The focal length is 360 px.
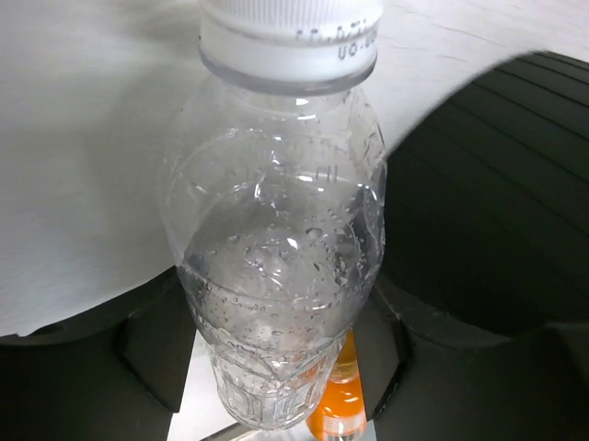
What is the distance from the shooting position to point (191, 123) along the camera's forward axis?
106 millimetres

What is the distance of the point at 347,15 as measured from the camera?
2.94 inches

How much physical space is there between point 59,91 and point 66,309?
0.089 meters

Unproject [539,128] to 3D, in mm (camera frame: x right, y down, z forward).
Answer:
(102, -39, 145)

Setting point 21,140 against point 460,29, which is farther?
point 460,29

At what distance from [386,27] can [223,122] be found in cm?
6.8

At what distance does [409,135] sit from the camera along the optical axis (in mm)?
171

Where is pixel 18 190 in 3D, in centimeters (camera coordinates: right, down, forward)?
(-7.4, -0.9, 9.8)

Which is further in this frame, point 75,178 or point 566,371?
point 75,178

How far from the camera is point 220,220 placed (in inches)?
4.03

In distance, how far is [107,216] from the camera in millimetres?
118

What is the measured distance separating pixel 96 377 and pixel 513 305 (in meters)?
0.131

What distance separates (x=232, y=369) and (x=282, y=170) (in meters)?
0.067

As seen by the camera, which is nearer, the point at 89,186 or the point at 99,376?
the point at 99,376

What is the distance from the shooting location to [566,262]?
0.120m

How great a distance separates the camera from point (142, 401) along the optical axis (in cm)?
8.8

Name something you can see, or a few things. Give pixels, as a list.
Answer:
- clear bottle (281, 267)

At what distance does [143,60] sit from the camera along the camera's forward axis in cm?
9.0
